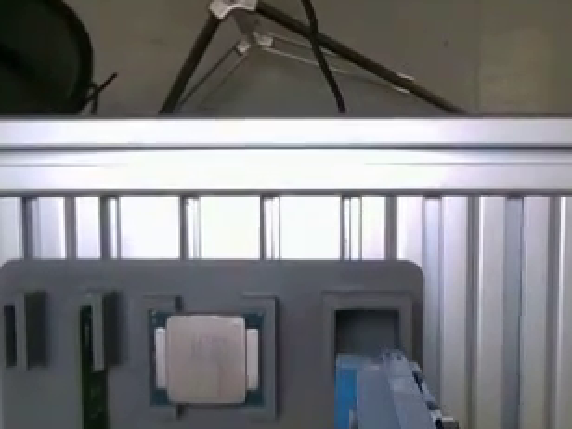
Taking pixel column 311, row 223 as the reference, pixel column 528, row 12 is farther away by 80 cm.
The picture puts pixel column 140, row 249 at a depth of 36 cm.
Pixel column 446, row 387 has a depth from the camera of 34 cm.
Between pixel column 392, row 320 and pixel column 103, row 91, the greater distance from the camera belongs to pixel column 103, row 91.
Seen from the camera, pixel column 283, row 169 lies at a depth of 36 cm.
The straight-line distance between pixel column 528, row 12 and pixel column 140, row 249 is 97 cm.
